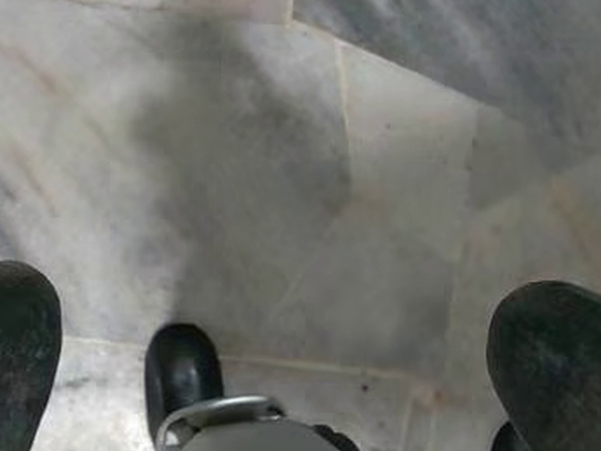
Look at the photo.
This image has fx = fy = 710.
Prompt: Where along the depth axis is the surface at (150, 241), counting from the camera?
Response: Approximately 25.1 inches.

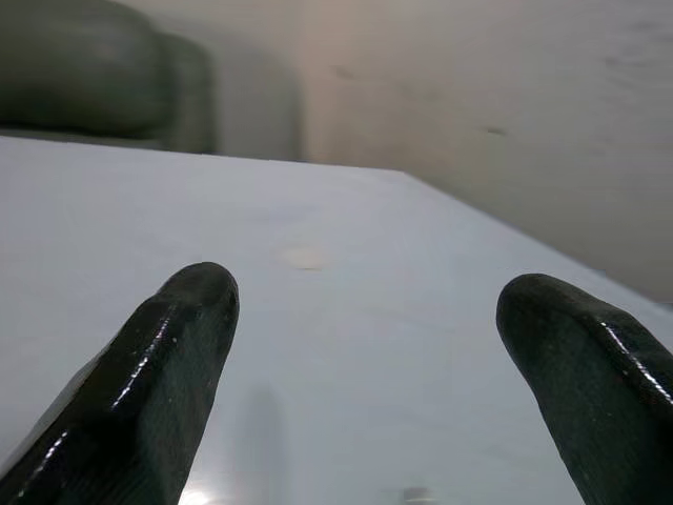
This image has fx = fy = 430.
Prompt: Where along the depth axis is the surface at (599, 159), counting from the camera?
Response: Approximately 32.4 inches.

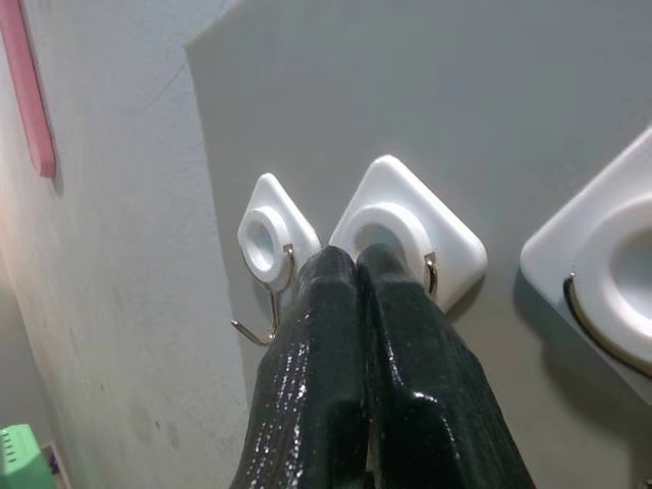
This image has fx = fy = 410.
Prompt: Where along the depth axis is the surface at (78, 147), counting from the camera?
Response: Approximately 15.1 inches.

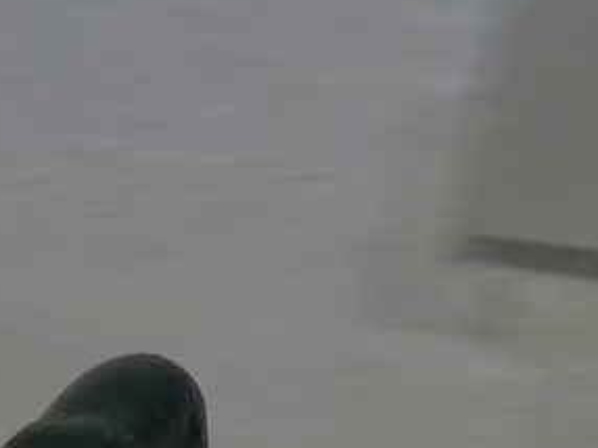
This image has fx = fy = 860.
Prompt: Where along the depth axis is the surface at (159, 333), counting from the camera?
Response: Approximately 8.3 inches.

